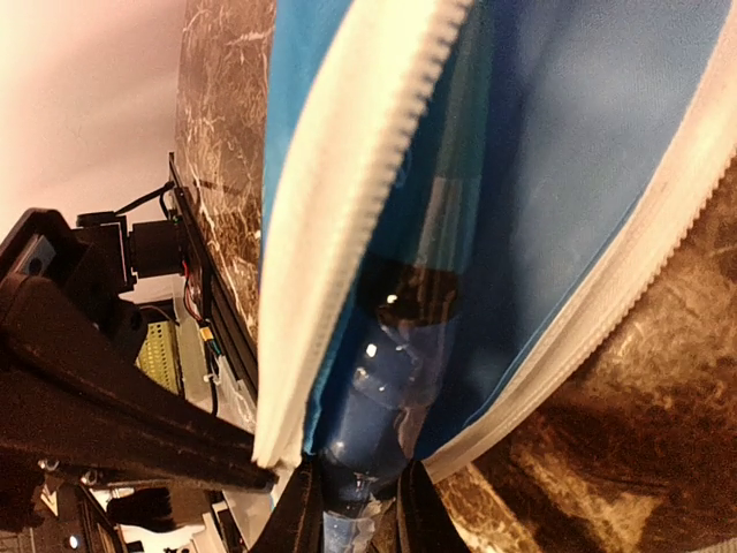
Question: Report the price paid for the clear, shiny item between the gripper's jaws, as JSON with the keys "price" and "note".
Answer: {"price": null, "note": "The price can't be told from the photo."}

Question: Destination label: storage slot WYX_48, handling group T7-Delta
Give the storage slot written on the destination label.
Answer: The storage slot is WYX_48.

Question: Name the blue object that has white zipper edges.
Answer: A zippered pouch or bag

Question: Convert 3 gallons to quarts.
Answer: 12 quarts

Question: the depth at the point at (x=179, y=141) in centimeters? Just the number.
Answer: 45.3

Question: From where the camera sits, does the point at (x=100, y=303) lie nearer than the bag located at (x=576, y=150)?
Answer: no

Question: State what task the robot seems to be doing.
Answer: Putting a clear item into a zippered pouch, or taking it out

